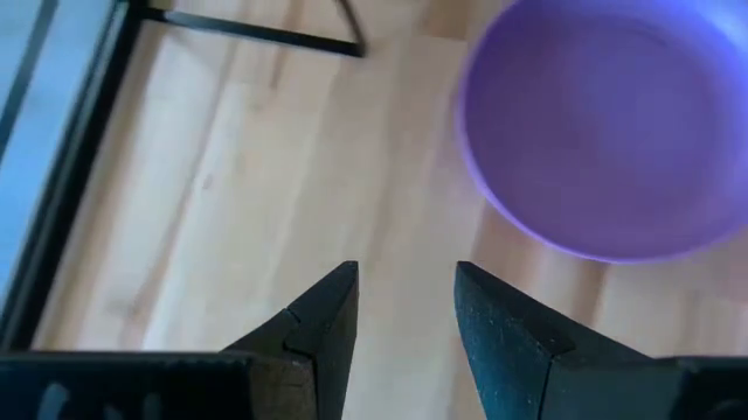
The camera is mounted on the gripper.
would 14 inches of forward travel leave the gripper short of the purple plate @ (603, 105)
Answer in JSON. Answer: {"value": false}
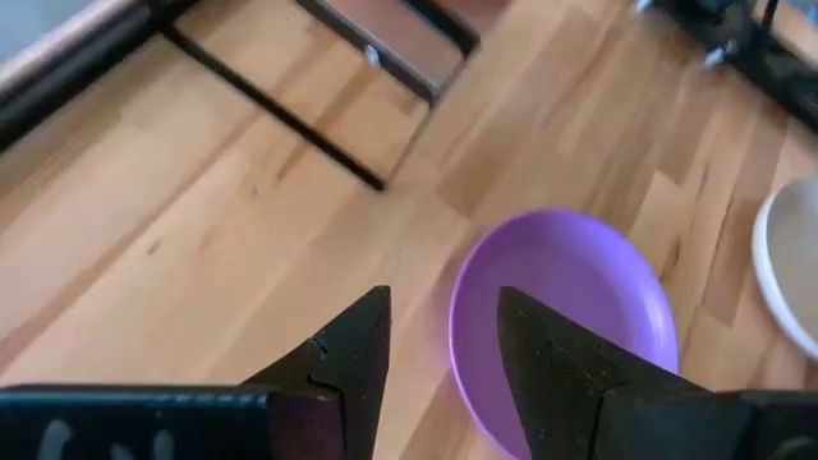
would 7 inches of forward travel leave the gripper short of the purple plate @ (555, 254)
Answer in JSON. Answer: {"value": true}
